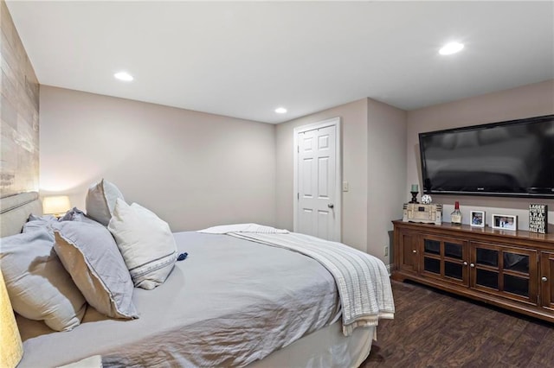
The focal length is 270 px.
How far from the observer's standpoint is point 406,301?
114 inches

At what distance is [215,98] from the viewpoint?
341 cm

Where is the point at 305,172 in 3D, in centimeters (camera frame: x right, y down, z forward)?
(44, -18, 427)

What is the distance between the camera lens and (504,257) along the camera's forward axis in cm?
267

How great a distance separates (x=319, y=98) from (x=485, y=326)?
286cm

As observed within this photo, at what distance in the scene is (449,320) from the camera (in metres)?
2.51

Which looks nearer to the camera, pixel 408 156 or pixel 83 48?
pixel 83 48

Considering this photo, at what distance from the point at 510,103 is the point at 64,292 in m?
4.22

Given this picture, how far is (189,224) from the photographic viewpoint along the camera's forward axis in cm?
396

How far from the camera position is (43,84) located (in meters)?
2.91

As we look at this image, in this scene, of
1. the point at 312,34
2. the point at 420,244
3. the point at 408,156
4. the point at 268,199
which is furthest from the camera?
the point at 268,199

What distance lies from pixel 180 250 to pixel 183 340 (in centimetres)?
111

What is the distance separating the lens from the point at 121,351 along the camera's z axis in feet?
3.24

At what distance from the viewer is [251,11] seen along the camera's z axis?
67.2 inches

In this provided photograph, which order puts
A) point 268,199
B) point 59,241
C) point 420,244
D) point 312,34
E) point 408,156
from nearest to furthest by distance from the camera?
1. point 59,241
2. point 312,34
3. point 420,244
4. point 408,156
5. point 268,199

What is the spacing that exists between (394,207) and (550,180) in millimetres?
1573

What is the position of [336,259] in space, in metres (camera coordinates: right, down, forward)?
(0.40, 0.51, 1.85)

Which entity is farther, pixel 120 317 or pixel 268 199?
pixel 268 199

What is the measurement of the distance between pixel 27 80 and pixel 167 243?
196 centimetres

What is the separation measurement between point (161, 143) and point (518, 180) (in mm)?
4256

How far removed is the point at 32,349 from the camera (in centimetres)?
93

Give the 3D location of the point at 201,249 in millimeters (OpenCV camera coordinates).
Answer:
(-605, 522, 2178)

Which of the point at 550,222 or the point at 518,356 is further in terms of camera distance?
the point at 550,222
